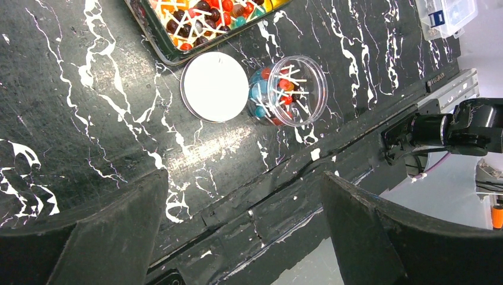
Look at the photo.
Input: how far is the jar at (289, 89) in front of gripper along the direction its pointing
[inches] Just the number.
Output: 7.6
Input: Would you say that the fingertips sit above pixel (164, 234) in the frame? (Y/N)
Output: Y.
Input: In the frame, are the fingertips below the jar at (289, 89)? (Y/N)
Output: Y.
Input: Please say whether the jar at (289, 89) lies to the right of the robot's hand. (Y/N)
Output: Y.
